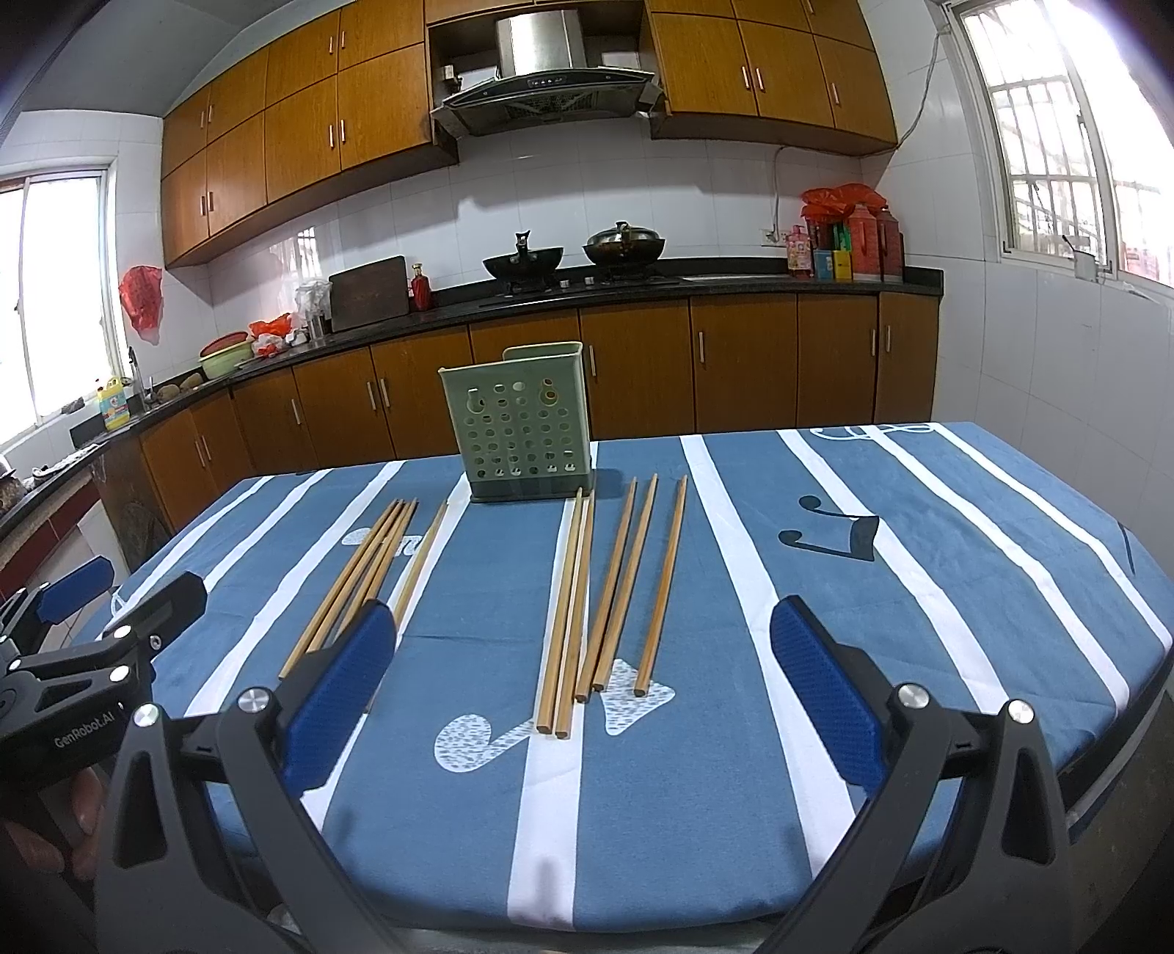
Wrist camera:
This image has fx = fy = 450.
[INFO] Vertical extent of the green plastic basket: 14.1 centimeters
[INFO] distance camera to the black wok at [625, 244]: 151.3 centimeters
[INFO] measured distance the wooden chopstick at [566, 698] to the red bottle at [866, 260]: 205.3 centimeters
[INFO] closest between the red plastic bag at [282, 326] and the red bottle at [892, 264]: the red bottle
